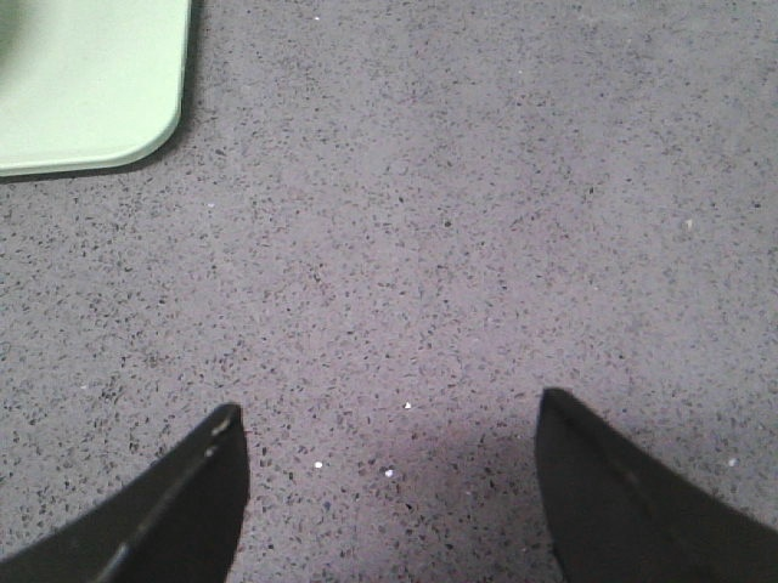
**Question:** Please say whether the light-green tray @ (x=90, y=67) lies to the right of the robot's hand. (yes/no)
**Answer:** No.

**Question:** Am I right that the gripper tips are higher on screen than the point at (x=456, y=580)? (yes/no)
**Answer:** Yes.

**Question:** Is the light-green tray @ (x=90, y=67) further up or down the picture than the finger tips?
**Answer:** Up.

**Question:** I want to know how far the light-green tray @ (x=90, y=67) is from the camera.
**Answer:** About 13.6 inches.

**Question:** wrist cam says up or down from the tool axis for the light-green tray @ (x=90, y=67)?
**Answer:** Up.

